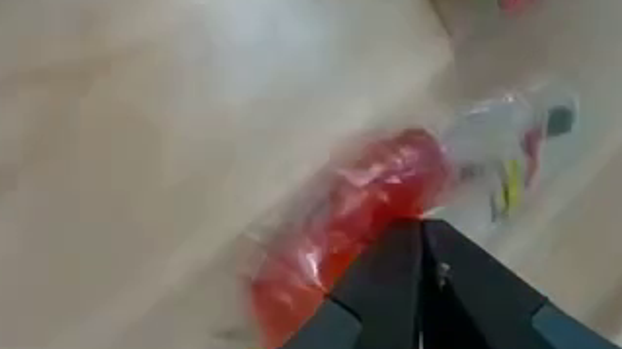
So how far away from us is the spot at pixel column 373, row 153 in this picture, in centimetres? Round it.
11 centimetres
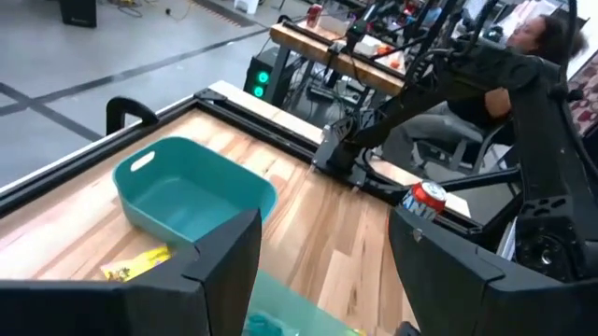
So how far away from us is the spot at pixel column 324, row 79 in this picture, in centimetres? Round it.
284 centimetres
